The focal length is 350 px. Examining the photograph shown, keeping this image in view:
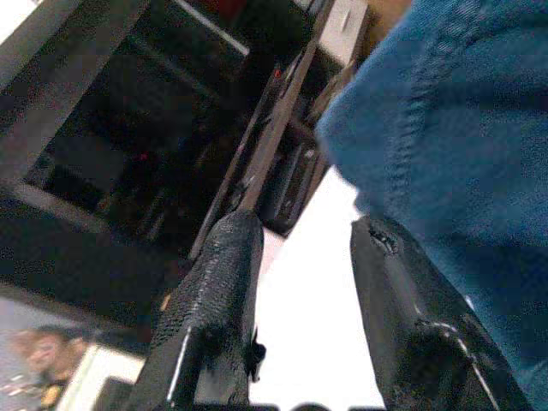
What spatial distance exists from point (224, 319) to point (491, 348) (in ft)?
0.145

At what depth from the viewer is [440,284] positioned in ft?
0.211

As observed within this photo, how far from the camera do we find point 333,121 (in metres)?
0.169

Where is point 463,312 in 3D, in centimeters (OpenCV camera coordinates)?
(3.3, 1.9, 6.0)

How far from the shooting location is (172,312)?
61 mm

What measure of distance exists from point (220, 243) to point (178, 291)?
0.53 inches

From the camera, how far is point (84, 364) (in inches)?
36.46

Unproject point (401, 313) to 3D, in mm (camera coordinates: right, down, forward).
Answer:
(23, 20, 63)

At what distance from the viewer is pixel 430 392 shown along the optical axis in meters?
0.060

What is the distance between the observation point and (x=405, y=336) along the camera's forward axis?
0.061 m

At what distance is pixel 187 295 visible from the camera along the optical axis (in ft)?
0.202

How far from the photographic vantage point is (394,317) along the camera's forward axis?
0.065 meters

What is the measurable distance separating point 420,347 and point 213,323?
0.036m

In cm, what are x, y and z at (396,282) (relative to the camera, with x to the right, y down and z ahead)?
(2.3, 1.5, 6.7)

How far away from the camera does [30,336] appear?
3.368 ft
